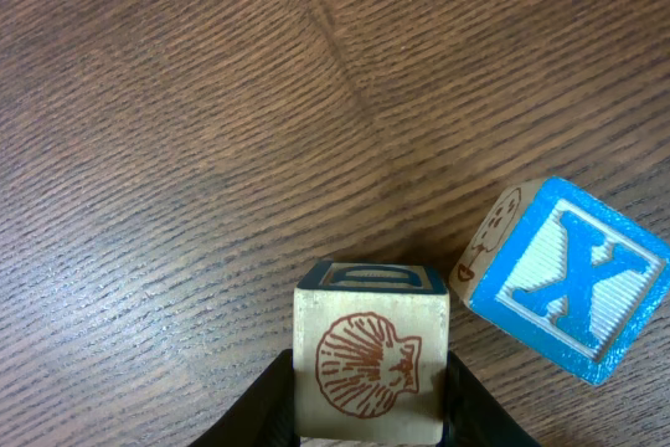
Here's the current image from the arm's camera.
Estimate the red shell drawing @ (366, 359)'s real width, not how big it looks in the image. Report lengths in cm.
1.9
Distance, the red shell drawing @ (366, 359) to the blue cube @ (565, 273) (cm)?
4.0
